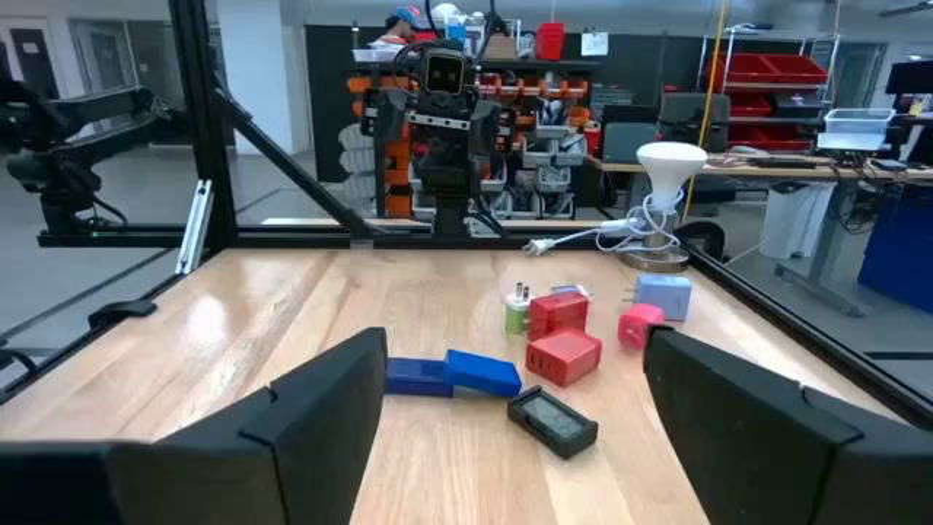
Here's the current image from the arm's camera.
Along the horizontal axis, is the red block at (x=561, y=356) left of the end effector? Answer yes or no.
No
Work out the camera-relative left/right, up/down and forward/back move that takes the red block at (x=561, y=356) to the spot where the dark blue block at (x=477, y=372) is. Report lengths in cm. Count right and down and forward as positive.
-7.4, 0.8, -2.4
